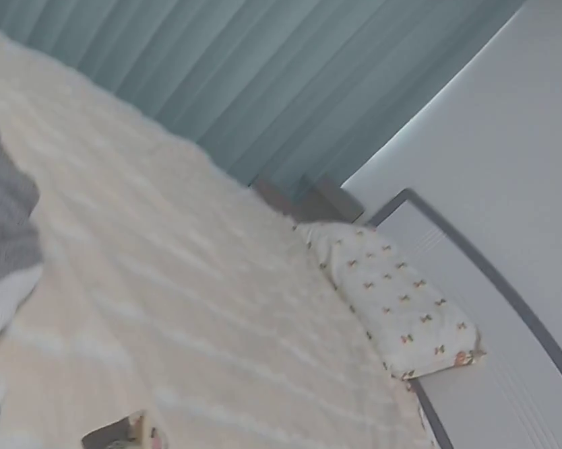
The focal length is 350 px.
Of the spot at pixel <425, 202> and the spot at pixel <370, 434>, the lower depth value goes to the spot at pixel <370, 434>.
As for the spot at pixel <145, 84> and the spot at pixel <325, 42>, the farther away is the spot at pixel <325, 42>.
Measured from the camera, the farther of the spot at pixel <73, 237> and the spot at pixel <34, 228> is the spot at pixel <73, 237>.
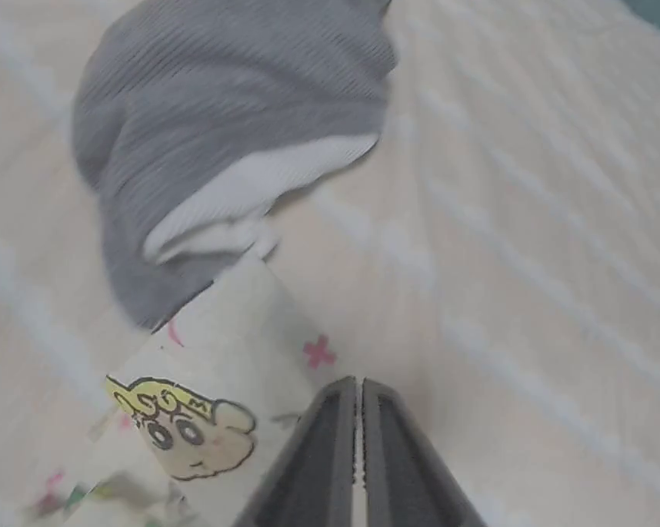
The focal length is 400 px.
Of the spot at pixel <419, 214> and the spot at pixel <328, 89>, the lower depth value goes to the spot at pixel <328, 89>.
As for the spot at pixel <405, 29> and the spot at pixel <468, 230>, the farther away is the spot at pixel <405, 29>.
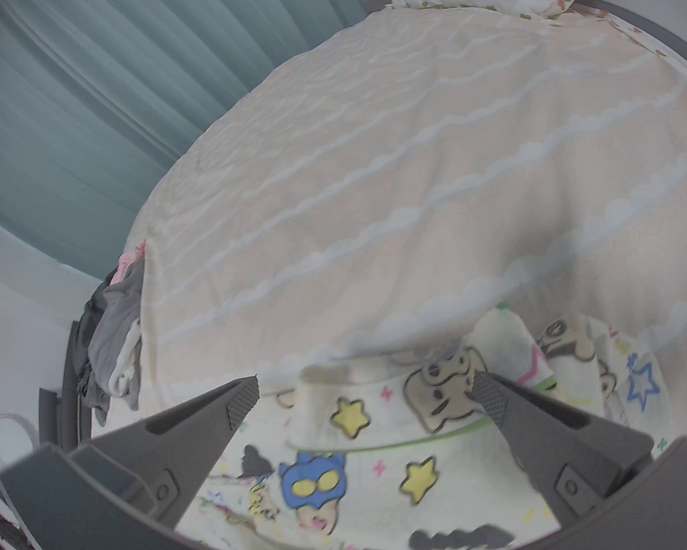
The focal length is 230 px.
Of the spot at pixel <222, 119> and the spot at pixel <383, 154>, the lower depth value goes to the spot at pixel <383, 154>.
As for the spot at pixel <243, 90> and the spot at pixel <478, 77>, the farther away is the spot at pixel <243, 90>.
